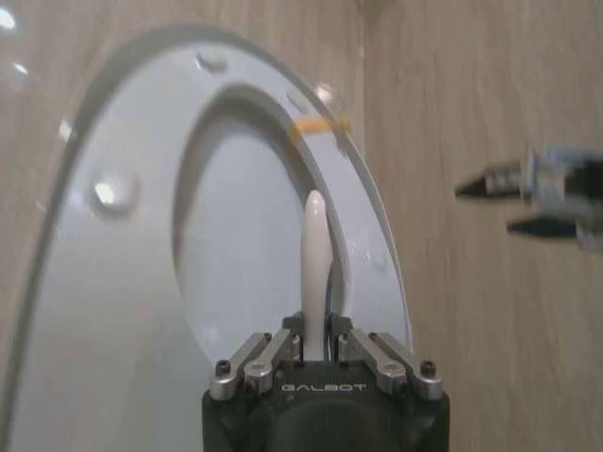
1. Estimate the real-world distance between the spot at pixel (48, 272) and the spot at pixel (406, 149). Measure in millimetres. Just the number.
835
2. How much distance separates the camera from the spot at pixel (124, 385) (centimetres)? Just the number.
21.4
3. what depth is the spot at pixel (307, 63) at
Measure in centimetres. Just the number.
89.8
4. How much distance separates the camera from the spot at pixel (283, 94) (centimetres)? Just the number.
47.1
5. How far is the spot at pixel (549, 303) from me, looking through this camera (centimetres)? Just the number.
54.2
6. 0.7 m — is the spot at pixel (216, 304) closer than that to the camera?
Yep.
